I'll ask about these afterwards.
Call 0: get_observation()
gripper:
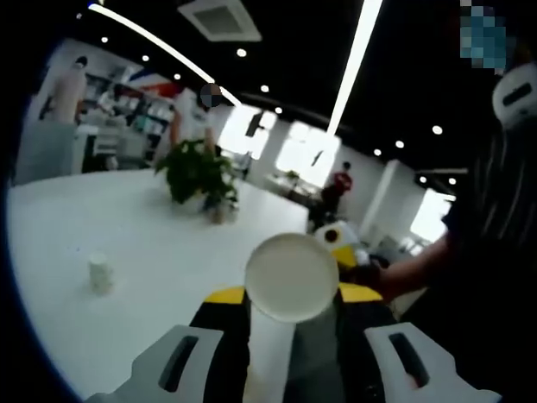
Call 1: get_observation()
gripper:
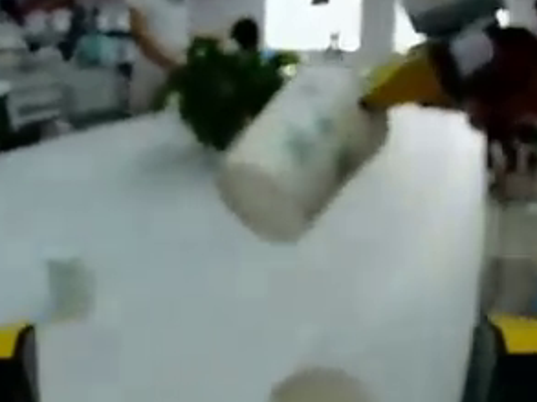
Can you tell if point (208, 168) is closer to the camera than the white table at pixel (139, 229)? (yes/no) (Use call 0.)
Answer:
No
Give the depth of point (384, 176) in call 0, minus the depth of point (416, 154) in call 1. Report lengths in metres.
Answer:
3.633 m
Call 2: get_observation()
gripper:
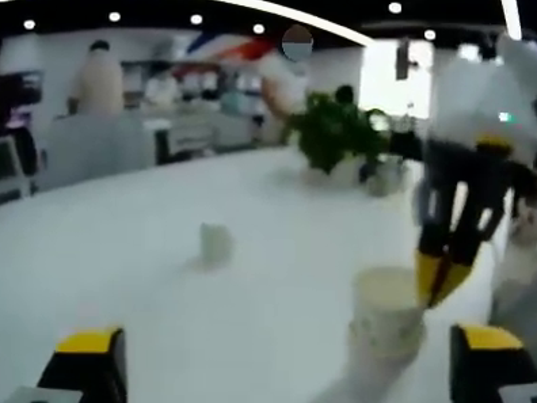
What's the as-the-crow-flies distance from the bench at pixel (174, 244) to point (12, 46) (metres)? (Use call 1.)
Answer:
Approximately 4.774 m
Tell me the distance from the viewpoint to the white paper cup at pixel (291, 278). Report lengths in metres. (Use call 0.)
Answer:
Approximately 0.096 m
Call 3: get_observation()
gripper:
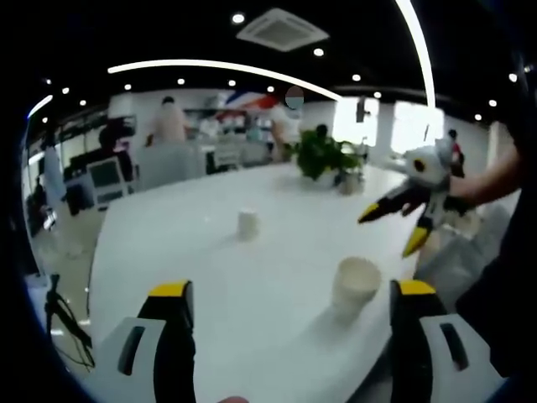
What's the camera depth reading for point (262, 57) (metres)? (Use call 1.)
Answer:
Approximately 0.841 m
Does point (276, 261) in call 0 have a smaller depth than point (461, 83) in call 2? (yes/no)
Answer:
Yes
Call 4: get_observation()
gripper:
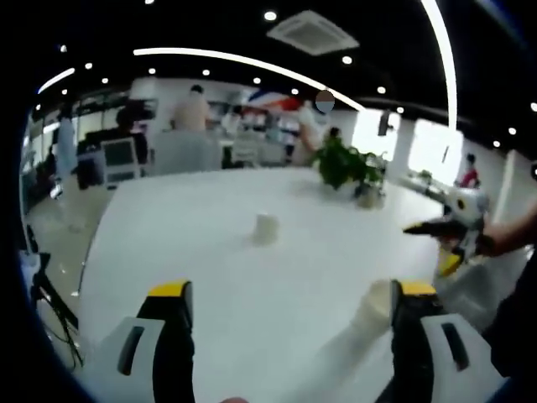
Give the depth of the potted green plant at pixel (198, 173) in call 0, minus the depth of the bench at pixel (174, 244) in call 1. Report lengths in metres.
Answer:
0.099 m
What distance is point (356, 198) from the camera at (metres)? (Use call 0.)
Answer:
Approximately 5.104 m
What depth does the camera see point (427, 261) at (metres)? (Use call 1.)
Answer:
Approximately 0.564 m
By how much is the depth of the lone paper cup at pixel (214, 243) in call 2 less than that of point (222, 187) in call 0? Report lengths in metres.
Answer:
0.319 m
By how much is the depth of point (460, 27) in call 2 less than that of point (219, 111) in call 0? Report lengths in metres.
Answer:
2.434 m
